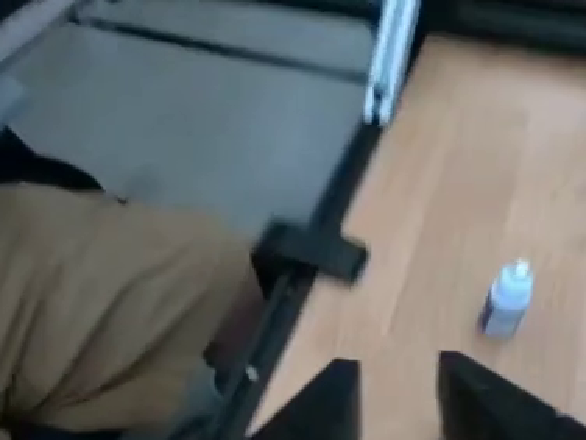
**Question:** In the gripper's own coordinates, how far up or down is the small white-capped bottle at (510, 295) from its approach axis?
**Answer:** 2.9 centimetres down

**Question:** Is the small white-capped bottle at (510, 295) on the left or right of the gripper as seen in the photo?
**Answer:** right

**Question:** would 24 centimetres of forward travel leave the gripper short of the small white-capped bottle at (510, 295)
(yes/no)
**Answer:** No

